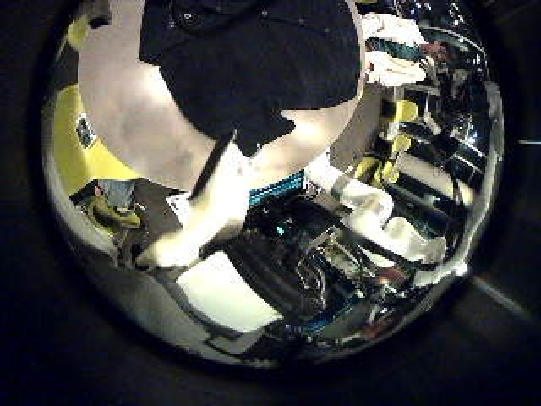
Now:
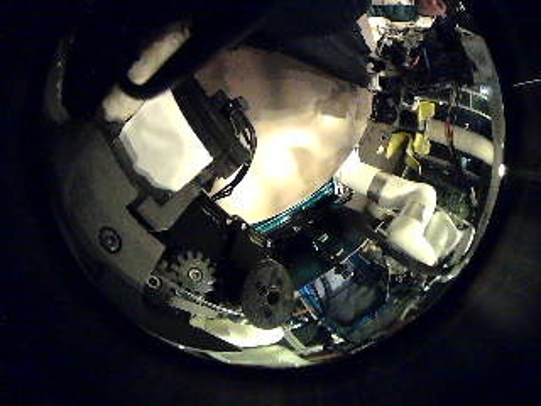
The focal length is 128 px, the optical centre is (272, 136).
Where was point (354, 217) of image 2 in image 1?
[318, 209]
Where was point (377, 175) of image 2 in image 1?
[341, 176]
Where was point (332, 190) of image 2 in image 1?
[300, 185]
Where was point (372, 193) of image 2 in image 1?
[335, 190]
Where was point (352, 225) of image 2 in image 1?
[317, 215]
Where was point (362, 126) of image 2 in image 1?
[336, 133]
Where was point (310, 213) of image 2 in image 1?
[279, 201]
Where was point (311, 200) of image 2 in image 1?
[282, 189]
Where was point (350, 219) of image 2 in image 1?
[315, 210]
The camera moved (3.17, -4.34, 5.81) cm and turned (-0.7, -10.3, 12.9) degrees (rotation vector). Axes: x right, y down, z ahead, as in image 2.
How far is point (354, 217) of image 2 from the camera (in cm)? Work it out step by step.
Match in image 1: (318, 209)
Lens distortion: too large to triangulate
Depth by eye ≈ 32.7 cm
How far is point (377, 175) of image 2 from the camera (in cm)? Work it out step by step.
Match in image 1: (341, 176)
Lens distortion: too large to triangulate
Depth by eye ≈ 28.6 cm
